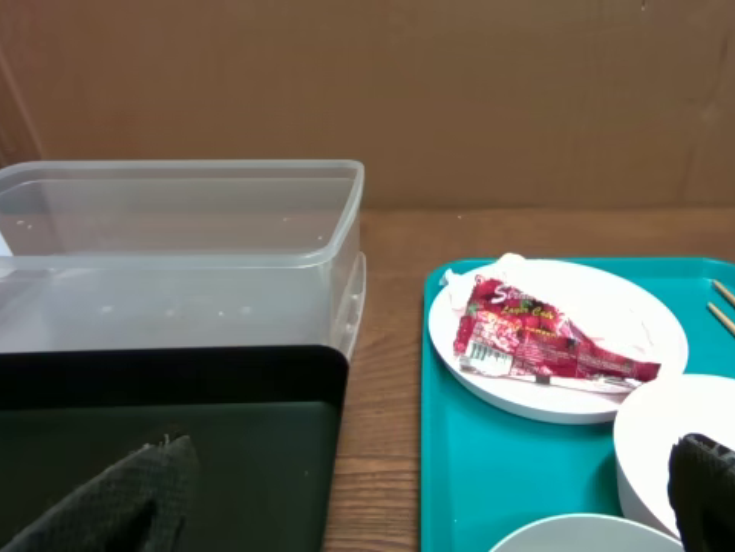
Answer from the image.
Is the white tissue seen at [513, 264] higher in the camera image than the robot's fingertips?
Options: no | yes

yes

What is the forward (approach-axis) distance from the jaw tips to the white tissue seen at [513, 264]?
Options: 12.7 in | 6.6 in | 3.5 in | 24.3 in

12.7 in

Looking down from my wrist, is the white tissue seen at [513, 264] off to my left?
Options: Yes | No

No

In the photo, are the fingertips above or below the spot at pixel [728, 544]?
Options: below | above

above

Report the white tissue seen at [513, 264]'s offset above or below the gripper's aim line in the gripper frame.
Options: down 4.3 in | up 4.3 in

down 4.3 in

